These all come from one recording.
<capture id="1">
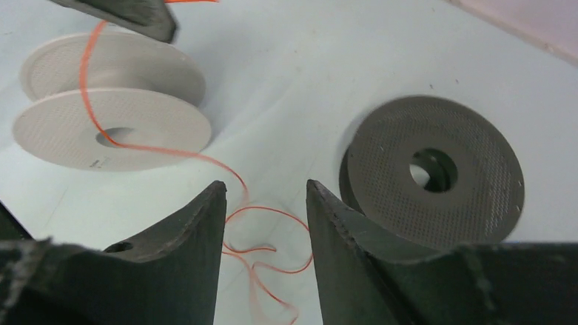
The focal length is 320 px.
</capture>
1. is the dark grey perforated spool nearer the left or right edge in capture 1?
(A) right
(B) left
(A) right
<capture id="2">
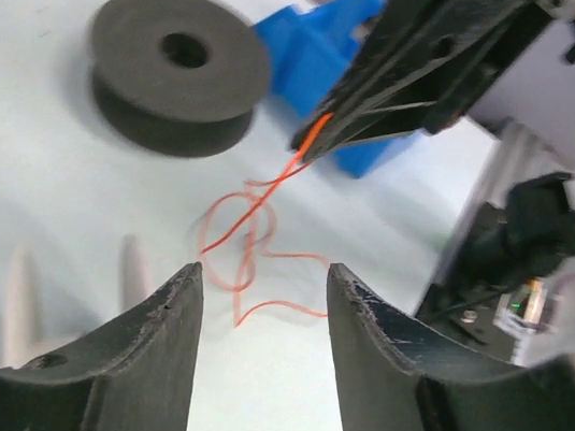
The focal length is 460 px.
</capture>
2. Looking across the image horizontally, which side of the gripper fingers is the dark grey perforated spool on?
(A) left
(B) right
(A) left
